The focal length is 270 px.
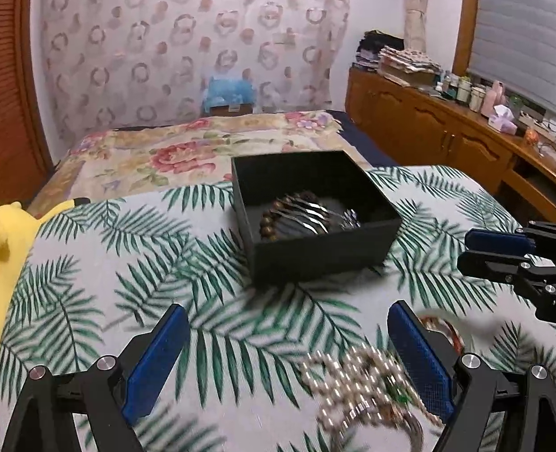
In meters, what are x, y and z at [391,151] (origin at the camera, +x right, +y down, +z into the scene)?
(0.784, -0.523, 1.743)

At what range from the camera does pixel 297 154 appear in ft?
0.951

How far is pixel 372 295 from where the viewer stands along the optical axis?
0.735ft

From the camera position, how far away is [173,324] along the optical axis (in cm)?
9.9

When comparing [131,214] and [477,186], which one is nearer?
[131,214]

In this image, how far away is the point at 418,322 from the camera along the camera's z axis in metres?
0.091

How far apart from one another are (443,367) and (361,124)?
221.5 cm

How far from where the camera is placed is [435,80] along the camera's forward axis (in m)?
1.459

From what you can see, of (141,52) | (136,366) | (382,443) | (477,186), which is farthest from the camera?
(141,52)

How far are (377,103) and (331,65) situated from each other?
51.0cm

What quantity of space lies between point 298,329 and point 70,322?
0.659 ft

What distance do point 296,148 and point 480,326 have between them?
3.355 ft

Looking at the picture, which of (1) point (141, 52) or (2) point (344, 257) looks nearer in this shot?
(2) point (344, 257)

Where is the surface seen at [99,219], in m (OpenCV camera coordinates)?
(-0.217, -0.009, 0.282)

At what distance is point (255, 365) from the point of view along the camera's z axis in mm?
175

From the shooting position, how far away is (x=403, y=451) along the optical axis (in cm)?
12.2

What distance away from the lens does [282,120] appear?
4.419 ft

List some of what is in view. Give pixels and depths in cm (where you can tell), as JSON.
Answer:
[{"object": "bead bracelet", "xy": [271, 218]}, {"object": "hair comb", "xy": [312, 213], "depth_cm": 28.7}, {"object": "leaf-print tabletop", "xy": [111, 267], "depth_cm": 23.0}, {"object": "blurred pearl strand", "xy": [351, 377]}]
